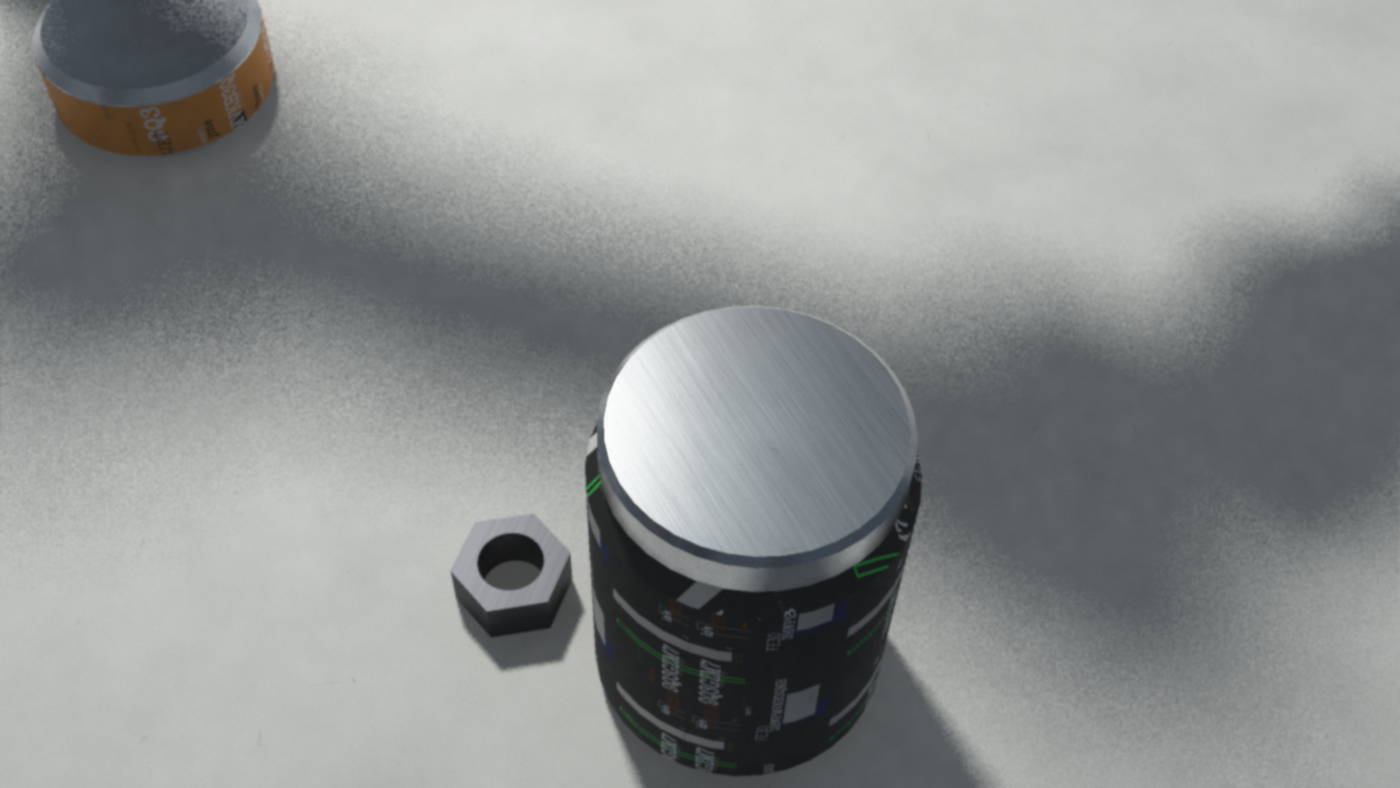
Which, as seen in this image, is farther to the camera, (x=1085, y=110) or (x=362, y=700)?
(x=1085, y=110)

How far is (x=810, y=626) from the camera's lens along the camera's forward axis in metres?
0.40

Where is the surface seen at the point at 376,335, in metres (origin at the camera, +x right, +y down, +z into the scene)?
(-0.114, -0.021, 0.571)

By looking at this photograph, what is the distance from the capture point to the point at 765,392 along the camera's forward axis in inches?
16.14

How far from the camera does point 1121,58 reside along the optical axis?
26.27 inches

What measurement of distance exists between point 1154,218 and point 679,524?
30.5 centimetres

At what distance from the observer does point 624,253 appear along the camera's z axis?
59.7cm

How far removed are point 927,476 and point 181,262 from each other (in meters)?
0.28

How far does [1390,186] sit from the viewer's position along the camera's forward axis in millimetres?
627

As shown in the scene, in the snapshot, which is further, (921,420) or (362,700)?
(921,420)

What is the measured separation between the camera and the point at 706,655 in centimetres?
41.3

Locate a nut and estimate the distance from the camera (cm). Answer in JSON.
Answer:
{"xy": [508, 547], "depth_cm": 51.0}

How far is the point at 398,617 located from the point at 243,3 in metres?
0.26

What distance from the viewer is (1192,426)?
0.56 metres

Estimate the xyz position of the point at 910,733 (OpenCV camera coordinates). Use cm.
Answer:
(6.3, 10.2, 48.5)

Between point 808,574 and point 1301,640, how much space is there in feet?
0.67

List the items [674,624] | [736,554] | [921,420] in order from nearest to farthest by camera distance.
[736,554]
[674,624]
[921,420]

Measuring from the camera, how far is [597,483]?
41.3cm

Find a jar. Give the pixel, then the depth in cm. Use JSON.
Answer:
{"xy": [748, 535], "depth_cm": 38.5}
